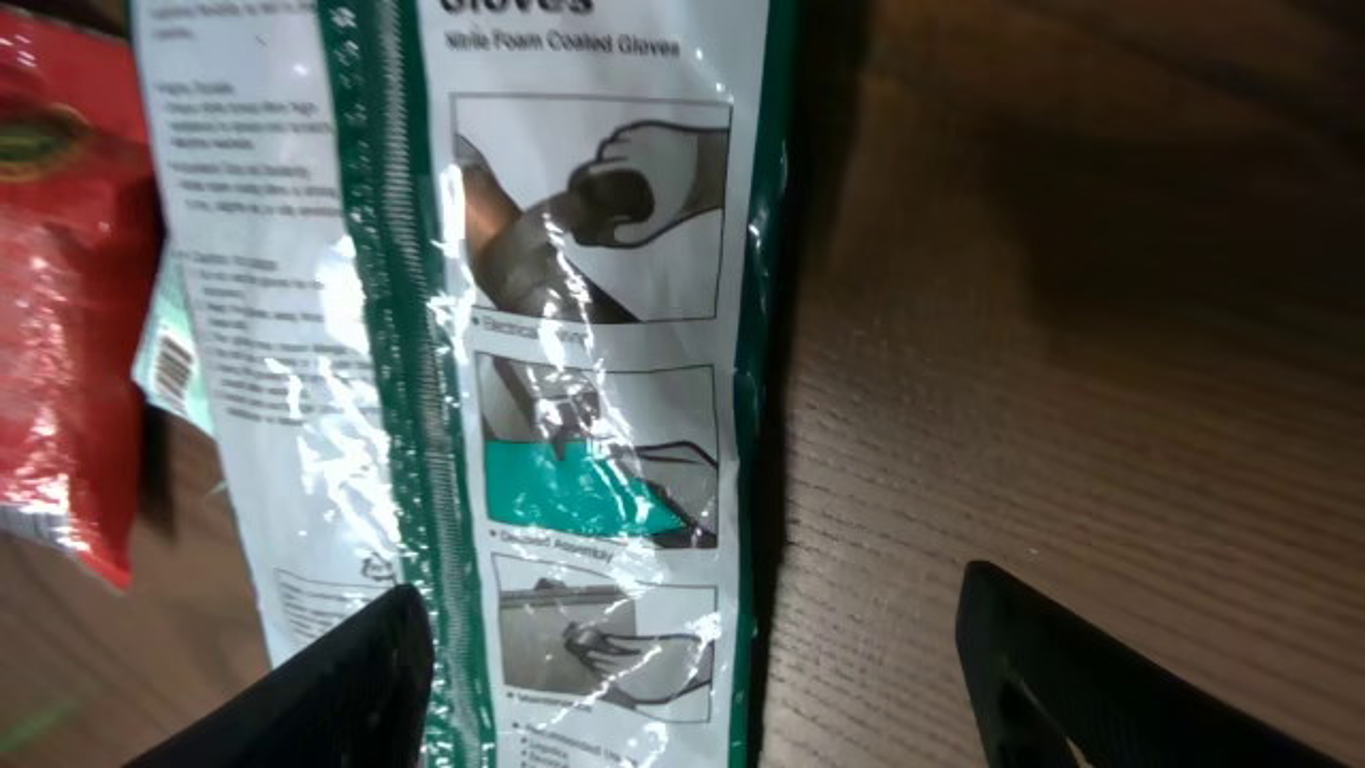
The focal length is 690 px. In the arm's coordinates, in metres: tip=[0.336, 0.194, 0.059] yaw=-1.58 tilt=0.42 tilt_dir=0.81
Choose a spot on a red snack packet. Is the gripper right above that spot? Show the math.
Red snack packet: at (77, 190)
Going straight down, the gripper lands at: (753, 516)
Gap right in the image ≈ -0.183 m
Gap up in the image ≈ 0.071 m
Image right, in the arm's axes = (cos(yaw), sin(yaw)) = (cos(-1.58), sin(-1.58)) = (-0.009, -1.000)
Image up, in the arm's axes = (-sin(yaw), cos(yaw)) = (1.000, -0.009)
Move = gap right × image right + gap up × image up = -0.183 × (-0.009, -1.000) + 0.071 × (1.000, -0.009) = (0.073, 0.182) m
Target = tip + move = (0.336, 0.194) + (0.073, 0.182) = (0.409, 0.376) m
Length of the move = √(0.073² + 0.182²) = 0.196 m
Lined up (within 0.02 m)? 0.196 ≥ 0.02, so no
